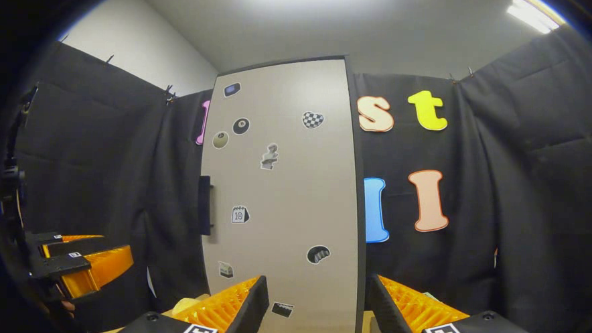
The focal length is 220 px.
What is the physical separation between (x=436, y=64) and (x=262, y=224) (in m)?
1.62

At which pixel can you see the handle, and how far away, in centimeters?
(205, 206), 34.6 centimeters

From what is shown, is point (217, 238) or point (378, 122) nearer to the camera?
point (217, 238)

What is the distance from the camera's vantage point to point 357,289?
26.0 cm

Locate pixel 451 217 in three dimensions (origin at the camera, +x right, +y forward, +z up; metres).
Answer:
(0.726, 0.784, -0.252)

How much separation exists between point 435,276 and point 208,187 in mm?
1030

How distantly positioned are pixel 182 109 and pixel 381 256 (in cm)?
129.1

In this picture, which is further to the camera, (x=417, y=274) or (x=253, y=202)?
(x=417, y=274)

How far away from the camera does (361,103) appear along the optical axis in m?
1.01

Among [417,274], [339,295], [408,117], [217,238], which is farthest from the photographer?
[408,117]

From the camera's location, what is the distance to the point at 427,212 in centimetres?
81.3

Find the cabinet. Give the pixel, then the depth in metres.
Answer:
[287, 206], 0.318 metres

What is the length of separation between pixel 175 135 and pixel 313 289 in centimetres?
102.2

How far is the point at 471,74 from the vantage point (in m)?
0.81

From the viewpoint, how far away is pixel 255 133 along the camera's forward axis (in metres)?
0.36

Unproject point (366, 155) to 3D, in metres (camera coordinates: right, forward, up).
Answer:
(0.319, 0.936, 0.063)

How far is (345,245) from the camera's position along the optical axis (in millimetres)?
283

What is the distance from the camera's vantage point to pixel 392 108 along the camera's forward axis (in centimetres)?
98.7

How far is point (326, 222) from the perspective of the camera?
297mm
